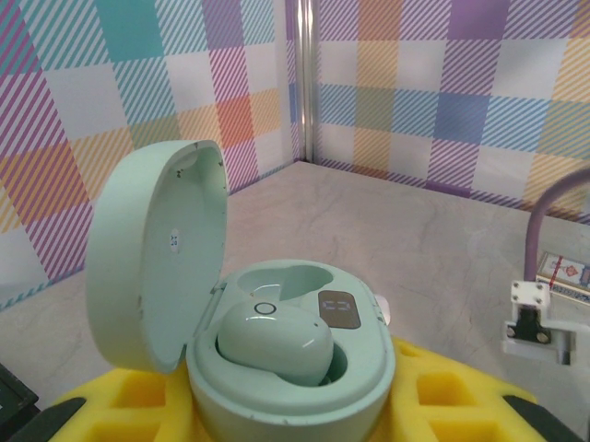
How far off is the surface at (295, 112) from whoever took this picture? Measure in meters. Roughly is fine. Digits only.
0.85
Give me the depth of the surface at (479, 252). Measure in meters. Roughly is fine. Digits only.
0.50
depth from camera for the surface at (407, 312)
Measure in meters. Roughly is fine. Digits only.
0.40
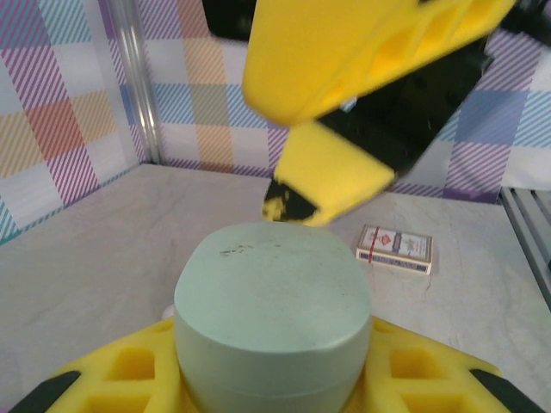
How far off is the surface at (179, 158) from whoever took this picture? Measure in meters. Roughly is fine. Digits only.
0.83
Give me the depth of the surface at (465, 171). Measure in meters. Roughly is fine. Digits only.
0.60
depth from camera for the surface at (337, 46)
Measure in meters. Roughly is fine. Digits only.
0.06
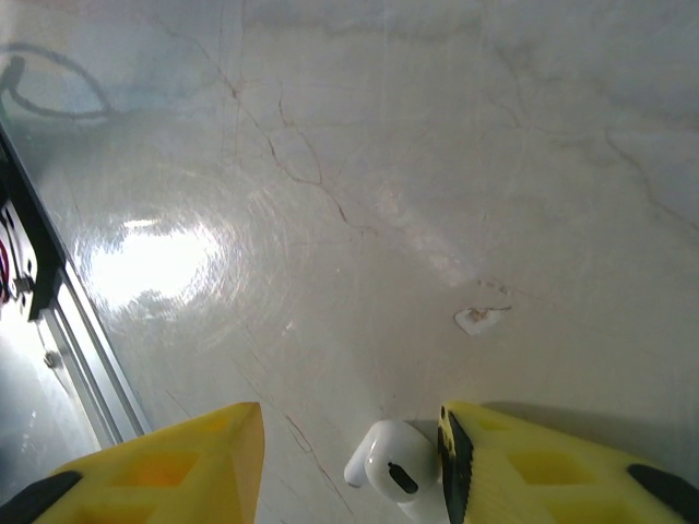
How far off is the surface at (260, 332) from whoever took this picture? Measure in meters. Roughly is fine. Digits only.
0.13
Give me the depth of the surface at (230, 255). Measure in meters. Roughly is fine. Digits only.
0.13
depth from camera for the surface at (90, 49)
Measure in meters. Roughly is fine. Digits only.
0.17
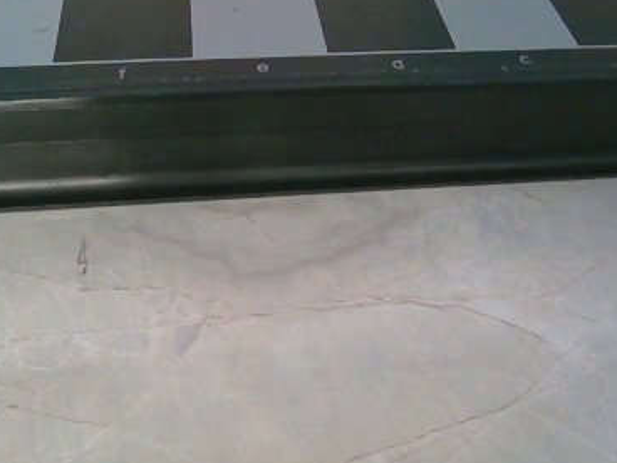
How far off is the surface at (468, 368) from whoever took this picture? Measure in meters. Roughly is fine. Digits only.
0.18
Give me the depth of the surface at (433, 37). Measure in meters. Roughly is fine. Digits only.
0.21
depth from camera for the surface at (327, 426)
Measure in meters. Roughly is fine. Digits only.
0.16
